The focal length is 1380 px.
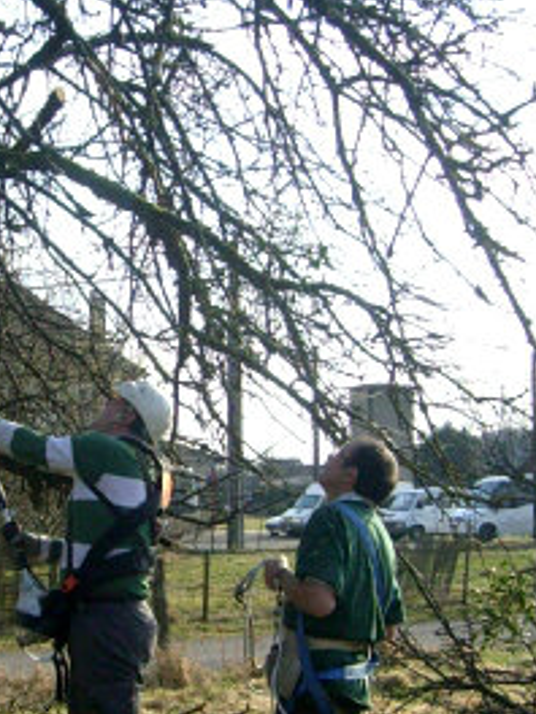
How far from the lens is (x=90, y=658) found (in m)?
4.99

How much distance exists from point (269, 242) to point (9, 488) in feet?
15.9

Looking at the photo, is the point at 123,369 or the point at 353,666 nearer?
the point at 353,666

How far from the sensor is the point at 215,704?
11.1 metres

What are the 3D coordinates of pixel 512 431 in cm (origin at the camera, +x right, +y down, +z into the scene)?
(75, 23, 433)

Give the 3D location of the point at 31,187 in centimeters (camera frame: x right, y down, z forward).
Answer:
(-87, -62, 506)

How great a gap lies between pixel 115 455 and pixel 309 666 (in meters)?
1.09

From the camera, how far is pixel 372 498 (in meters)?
4.77

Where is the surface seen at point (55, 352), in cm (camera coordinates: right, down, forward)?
(-114, -2, 731)

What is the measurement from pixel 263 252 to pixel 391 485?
91 centimetres

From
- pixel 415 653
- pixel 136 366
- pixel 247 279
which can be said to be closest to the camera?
pixel 247 279

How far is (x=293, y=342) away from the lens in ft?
14.4

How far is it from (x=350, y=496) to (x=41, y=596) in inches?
49.2

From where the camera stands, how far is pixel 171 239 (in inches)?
184

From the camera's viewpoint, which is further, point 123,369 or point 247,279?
point 123,369

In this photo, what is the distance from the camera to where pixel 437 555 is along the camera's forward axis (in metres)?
18.1

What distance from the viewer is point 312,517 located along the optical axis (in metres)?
4.68

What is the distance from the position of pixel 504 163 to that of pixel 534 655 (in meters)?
3.07

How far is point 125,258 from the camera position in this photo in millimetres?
4586

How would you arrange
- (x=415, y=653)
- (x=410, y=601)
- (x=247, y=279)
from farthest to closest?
1. (x=410, y=601)
2. (x=415, y=653)
3. (x=247, y=279)

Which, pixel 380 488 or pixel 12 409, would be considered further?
pixel 12 409

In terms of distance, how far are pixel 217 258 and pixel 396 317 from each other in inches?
24.7

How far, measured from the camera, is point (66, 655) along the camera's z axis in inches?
208
